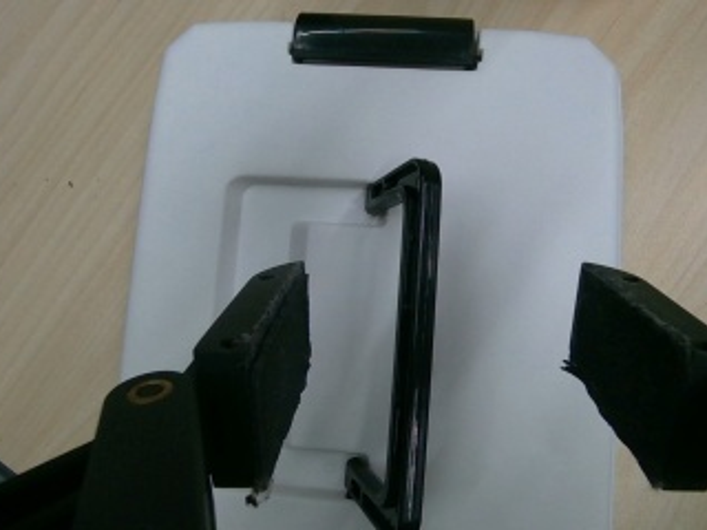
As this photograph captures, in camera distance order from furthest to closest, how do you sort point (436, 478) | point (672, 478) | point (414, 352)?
point (436, 478), point (414, 352), point (672, 478)

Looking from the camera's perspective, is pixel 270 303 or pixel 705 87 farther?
pixel 705 87

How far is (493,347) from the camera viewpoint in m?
0.163

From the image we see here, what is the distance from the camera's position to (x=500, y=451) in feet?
0.525

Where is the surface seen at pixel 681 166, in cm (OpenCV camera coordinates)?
(13.4, -4.0, 18.2)

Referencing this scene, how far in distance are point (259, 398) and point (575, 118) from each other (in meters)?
0.150

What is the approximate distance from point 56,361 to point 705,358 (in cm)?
23.0

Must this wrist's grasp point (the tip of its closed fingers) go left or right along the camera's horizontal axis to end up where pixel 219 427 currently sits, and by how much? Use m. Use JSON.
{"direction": "left", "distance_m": 0.041}

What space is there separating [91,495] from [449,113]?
15.6 centimetres

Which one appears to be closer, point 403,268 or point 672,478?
point 672,478

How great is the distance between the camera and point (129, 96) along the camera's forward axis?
8.65 inches

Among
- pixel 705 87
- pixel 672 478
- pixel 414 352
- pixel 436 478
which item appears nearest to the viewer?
pixel 672 478

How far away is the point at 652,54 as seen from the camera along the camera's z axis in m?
0.189

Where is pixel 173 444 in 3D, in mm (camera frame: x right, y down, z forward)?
(-22, 22, 61)

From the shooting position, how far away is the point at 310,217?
0.178 m

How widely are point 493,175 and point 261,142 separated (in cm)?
8.6

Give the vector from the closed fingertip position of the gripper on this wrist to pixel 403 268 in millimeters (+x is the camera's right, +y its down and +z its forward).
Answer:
(-7, -7, 21)

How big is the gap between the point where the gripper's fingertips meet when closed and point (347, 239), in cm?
6.8

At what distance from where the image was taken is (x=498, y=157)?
0.168 m

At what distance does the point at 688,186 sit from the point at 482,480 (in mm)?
141

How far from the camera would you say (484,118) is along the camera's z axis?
170mm

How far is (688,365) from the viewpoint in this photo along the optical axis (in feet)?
0.211

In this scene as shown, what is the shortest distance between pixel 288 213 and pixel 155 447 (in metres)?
0.125

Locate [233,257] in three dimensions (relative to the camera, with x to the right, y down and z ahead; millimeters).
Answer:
(-43, -3, 181)

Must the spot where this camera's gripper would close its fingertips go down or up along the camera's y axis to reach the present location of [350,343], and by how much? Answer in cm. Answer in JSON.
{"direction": "down", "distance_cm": 2.0}

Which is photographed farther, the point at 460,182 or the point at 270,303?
the point at 460,182

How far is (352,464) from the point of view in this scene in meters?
0.162
